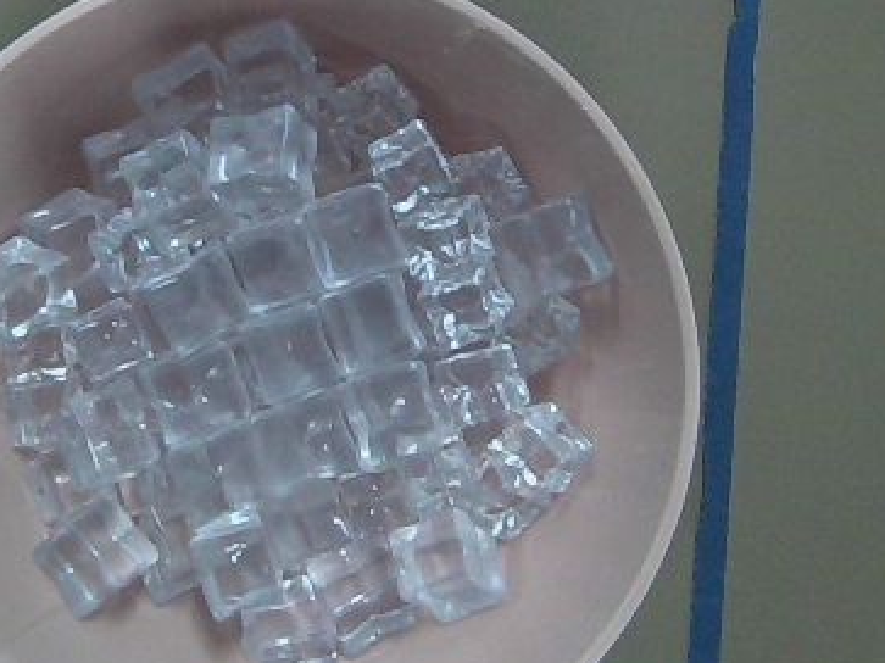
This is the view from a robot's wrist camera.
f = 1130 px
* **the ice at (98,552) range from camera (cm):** 32
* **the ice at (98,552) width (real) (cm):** 3
